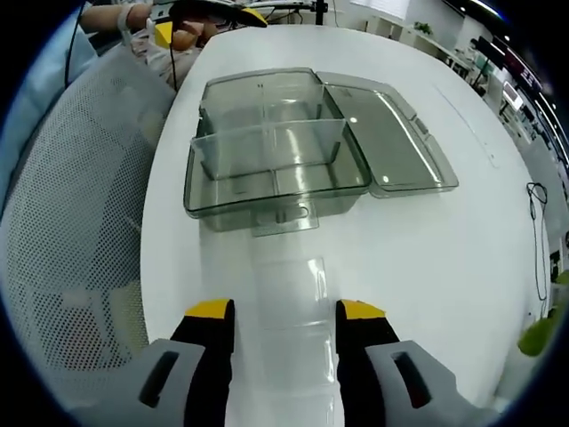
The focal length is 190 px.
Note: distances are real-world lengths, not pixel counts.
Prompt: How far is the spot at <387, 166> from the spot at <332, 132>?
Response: 53 mm

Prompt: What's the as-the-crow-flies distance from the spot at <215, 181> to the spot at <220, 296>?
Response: 97 mm

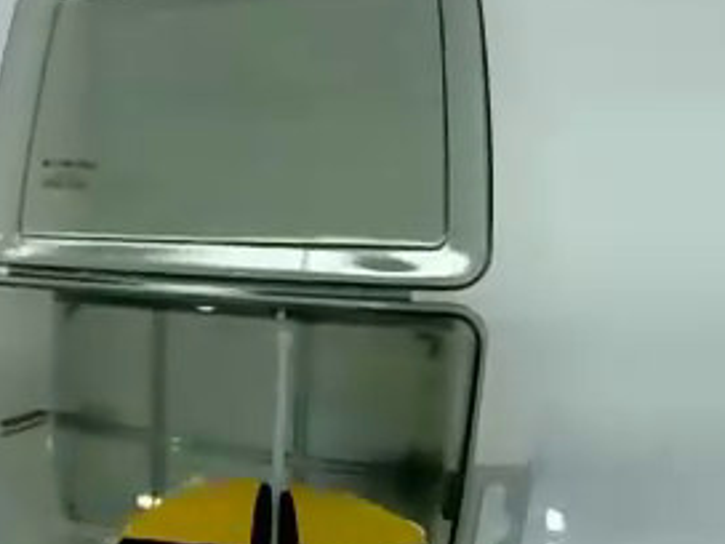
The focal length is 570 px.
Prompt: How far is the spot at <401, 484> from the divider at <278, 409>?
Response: 48 mm

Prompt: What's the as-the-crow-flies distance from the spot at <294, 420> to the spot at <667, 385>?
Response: 125 mm

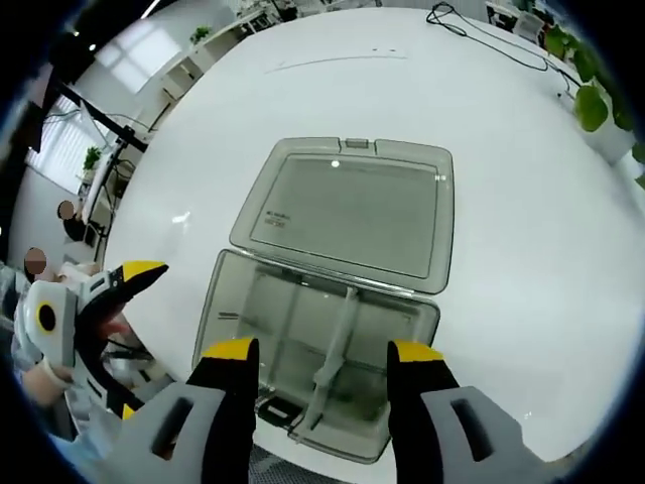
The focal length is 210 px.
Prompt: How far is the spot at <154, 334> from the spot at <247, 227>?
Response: 245 mm

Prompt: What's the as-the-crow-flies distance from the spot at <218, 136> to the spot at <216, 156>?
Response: 54 mm

